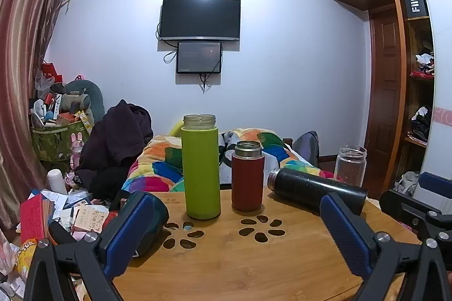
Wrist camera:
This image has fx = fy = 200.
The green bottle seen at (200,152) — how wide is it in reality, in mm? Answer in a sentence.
Edge to edge, the green bottle seen at (200,152) spans 61 mm.

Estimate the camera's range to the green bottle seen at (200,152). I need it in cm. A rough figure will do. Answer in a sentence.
The green bottle seen at (200,152) lies at roughly 31 cm from the camera.

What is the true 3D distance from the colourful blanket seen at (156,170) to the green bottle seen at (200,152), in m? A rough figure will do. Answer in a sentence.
The vector from the colourful blanket seen at (156,170) to the green bottle seen at (200,152) has a length of 0.52 m.

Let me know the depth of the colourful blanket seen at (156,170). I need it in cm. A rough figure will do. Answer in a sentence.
The depth of the colourful blanket seen at (156,170) is 75 cm.

